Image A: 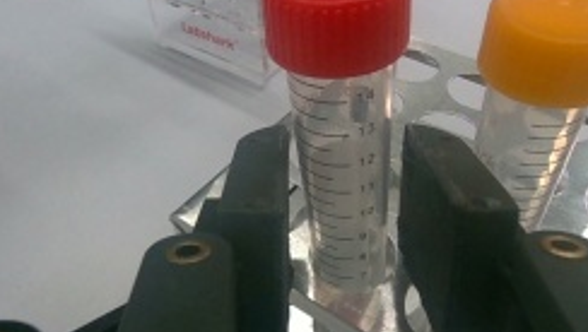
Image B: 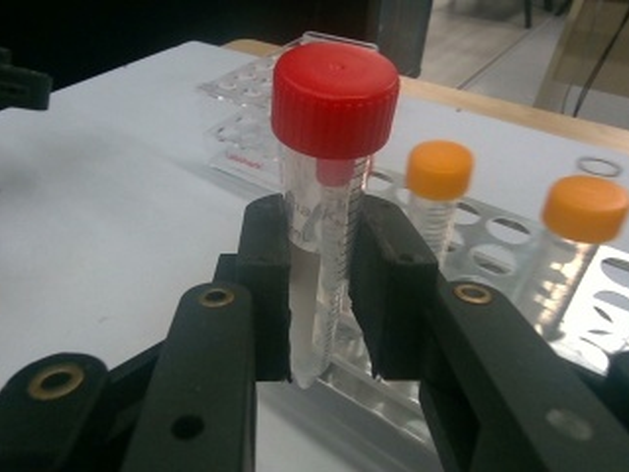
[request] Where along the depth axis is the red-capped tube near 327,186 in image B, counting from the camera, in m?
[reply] 0.071 metres
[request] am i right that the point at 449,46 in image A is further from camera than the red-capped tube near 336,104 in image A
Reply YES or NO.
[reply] YES
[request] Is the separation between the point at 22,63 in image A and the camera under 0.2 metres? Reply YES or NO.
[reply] NO
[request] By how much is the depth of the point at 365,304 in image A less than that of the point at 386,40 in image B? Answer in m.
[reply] 1.586 metres
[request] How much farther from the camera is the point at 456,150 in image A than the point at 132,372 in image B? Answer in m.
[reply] 0.021 metres
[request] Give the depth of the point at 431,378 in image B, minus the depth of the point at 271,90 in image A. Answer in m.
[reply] -0.200 metres
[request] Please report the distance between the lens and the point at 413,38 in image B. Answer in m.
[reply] 1.904 metres
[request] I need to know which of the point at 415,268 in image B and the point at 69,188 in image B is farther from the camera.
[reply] the point at 69,188 in image B
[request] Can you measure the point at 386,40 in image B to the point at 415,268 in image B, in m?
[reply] 1.799 metres
